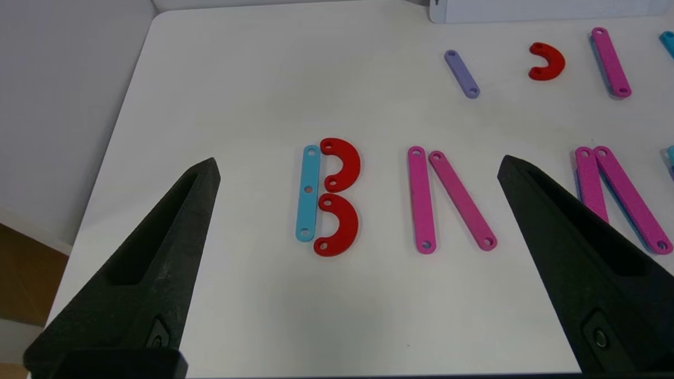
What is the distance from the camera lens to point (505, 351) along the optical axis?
1.056 feet

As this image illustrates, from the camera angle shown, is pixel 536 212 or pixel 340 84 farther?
pixel 340 84

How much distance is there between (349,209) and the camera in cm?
38.8

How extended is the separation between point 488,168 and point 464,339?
186 millimetres

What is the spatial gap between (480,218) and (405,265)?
3.68 inches

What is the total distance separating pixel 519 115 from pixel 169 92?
460mm

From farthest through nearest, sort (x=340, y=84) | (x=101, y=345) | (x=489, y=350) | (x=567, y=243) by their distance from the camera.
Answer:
1. (x=340, y=84)
2. (x=489, y=350)
3. (x=567, y=243)
4. (x=101, y=345)

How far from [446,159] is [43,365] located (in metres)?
0.40

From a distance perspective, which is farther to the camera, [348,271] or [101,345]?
[348,271]

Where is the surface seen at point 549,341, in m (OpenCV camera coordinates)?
(0.190, 0.136, 0.324)

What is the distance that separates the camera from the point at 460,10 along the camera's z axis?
52.2cm

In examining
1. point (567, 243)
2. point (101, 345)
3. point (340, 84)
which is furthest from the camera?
point (340, 84)

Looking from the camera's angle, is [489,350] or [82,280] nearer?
[489,350]

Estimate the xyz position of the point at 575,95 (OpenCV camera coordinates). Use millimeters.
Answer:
(299, -118, 448)

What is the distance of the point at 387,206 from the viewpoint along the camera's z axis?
15.50 inches

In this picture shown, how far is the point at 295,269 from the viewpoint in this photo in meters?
0.37

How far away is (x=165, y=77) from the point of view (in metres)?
0.51

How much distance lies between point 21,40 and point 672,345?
0.49 m

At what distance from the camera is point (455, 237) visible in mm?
374

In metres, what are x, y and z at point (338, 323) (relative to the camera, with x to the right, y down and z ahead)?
(0.002, 0.125, 0.341)

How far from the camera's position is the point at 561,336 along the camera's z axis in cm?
32.6

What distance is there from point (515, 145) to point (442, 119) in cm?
8.8

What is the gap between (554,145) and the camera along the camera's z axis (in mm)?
416
